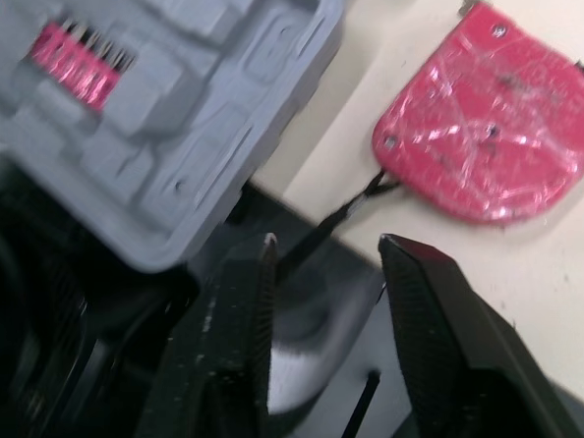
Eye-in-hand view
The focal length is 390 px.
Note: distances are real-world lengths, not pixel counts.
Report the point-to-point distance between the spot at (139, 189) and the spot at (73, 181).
28 mm.
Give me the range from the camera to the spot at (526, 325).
123 mm.
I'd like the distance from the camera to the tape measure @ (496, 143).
119 mm.
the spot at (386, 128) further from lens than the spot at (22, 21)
Nope.
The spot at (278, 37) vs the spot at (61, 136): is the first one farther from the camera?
Nope.
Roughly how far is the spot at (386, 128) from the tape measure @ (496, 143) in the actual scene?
34 mm.
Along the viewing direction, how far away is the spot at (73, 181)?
159 mm.
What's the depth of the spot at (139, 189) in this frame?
158 mm.
